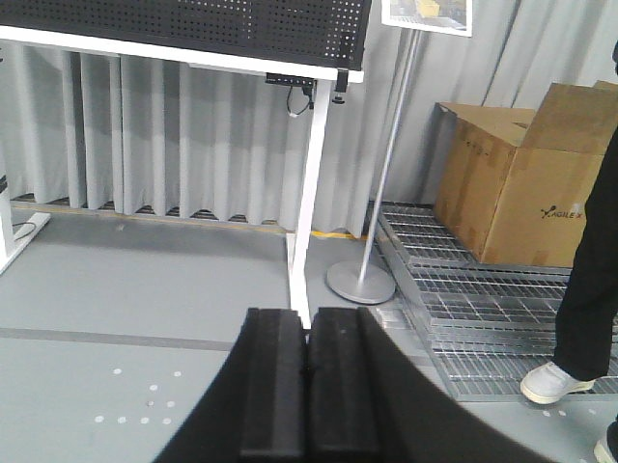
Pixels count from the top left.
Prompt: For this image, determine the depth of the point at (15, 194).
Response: 2.12 meters

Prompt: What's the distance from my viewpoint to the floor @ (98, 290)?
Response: 1.65 meters

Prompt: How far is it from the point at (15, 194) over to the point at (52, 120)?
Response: 0.39 meters

